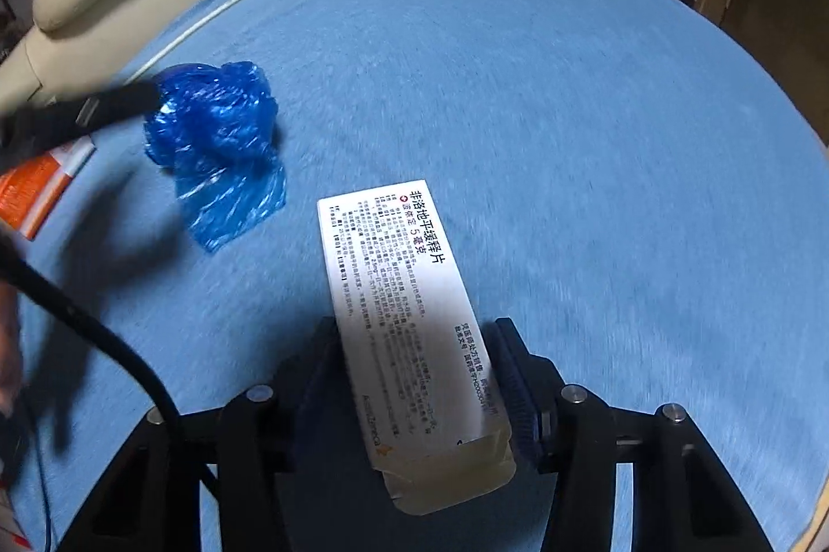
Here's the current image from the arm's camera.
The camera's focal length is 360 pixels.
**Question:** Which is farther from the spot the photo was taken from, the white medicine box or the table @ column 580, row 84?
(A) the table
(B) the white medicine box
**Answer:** A

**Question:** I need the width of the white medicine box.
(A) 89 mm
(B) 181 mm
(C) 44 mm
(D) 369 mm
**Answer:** C

